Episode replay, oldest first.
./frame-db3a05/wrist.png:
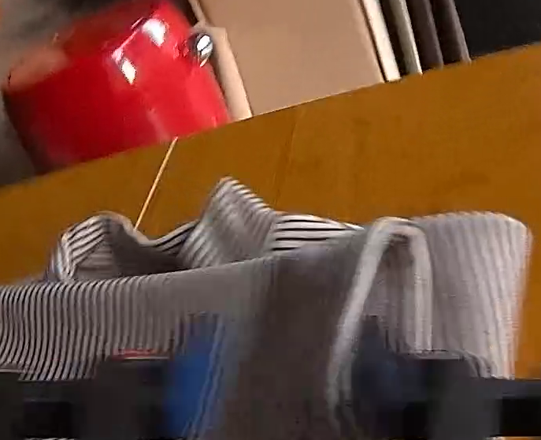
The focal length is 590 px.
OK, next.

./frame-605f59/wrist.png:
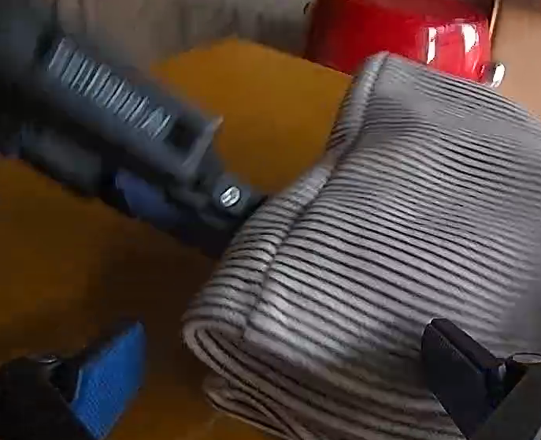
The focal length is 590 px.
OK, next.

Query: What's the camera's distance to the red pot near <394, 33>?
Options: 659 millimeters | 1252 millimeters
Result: 659 millimeters
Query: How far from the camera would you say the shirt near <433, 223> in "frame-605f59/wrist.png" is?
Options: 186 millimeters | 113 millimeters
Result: 186 millimeters
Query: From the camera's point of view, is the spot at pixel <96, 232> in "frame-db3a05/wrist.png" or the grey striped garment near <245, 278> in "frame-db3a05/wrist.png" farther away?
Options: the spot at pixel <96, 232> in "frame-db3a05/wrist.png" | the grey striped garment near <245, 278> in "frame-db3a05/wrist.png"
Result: the spot at pixel <96, 232> in "frame-db3a05/wrist.png"
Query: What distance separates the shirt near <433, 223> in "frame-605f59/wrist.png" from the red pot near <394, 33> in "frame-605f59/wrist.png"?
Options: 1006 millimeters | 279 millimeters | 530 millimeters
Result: 530 millimeters
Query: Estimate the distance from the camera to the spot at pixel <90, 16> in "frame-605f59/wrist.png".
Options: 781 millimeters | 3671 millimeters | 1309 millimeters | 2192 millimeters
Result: 1309 millimeters
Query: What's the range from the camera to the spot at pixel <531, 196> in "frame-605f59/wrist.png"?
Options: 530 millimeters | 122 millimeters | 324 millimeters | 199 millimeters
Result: 199 millimeters
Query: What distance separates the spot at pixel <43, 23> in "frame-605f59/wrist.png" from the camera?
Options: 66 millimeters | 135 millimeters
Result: 135 millimeters
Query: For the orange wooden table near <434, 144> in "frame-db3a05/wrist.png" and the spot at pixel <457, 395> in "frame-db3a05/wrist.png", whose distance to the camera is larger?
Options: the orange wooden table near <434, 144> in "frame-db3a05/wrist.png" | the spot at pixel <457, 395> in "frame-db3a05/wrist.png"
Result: the orange wooden table near <434, 144> in "frame-db3a05/wrist.png"
